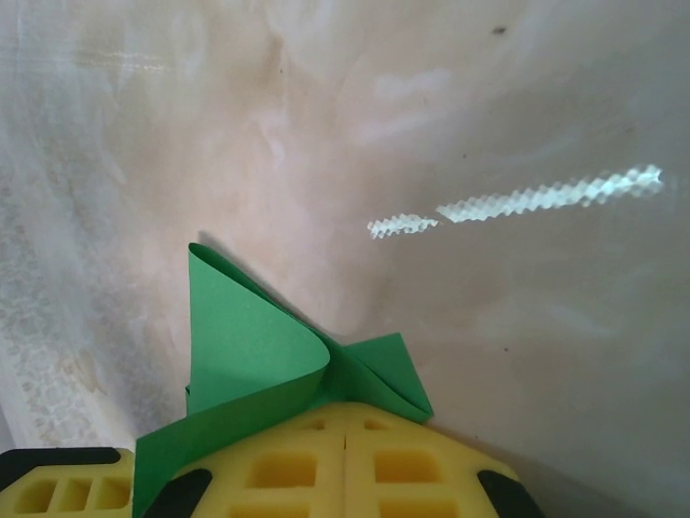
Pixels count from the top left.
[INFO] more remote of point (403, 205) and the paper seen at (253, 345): the paper seen at (253, 345)
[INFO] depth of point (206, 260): 11.5 centimeters
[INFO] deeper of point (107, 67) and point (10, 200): point (10, 200)
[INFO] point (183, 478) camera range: 6.1 centimeters
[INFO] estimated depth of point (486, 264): 6.6 centimeters
